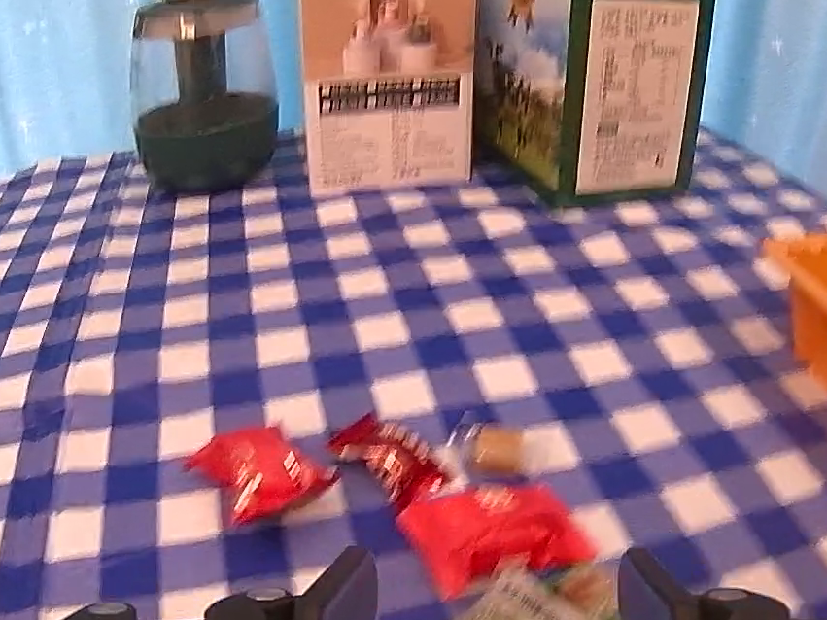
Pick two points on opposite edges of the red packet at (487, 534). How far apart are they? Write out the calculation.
True size ≈ 6.4 cm
Edges: (419, 553), (568, 512)
Size in the image = √((568 − 419)² + (553 − 512)²) = 155 px
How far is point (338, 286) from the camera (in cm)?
43.5
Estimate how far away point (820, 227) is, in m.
0.54
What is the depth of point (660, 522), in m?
0.31
